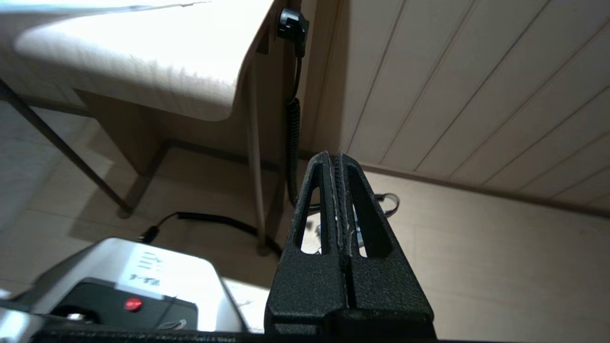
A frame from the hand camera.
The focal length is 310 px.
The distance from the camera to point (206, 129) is 110.9 centimeters.
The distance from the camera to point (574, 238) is 118.8 centimeters.
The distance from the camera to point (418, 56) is 72.3 centimeters.
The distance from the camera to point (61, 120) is 124.1 centimeters.
